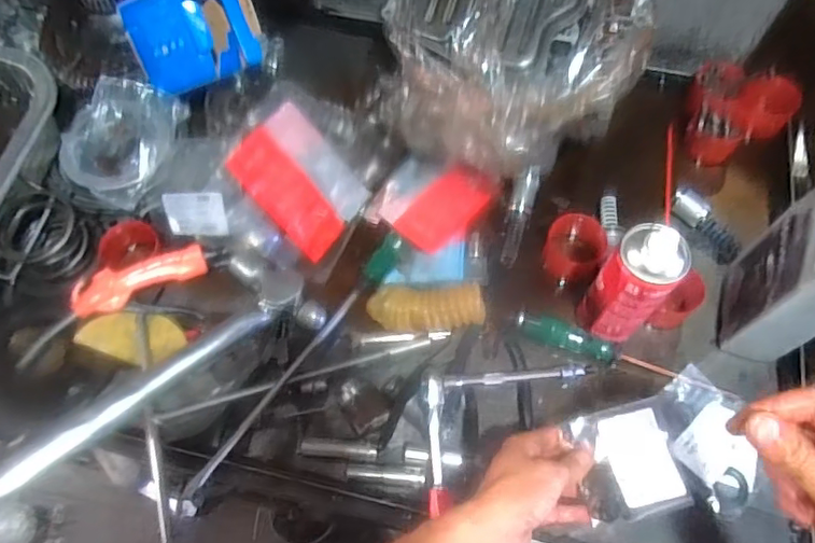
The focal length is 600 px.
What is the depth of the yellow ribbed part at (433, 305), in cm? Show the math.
Edges: (366, 311), (486, 307)
Physical size parallel to the image plane ≈ 13.3 cm
Size in the image = sqrt((486 - 366)^2 + (311 - 307)^2) = 120 px
Depth = focal length * physical size / size in the image = 600 * 13.3 / 120 = 66.5 cm
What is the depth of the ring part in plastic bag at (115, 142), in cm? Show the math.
Edges: (173, 96), (102, 207)
Physical size parallel to the image plane ≈ 16.0 cm
Size in the image = sqrt((173 - 102)^2 + (207 - 96)^2) = 132 px
Depth = focal length * physical size / size in the image = 600 * 16.0 / 132 = 72.7 cm
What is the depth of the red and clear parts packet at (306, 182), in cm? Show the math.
Edges: (244, 134), (338, 238)
Physical size parallel to the image plane ≈ 16.8 cm
Size in the image = sqrt((338 - 244)^2 + (238 - 134)^2) = 140 px
Depth = focal length * physical size / size in the image = 600 * 16.8 / 140 = 72.0 cm
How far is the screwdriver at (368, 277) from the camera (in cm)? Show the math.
Edges: (400, 238), (190, 501)
Physical size parallel to the image plane ≈ 36.6 cm
Size in the image = sqrt((400 - 190)^2 + (501 - 238)^2) = 337 px
Depth = focal length * physical size / size in the image = 600 * 36.6 / 337 = 65.2 cm
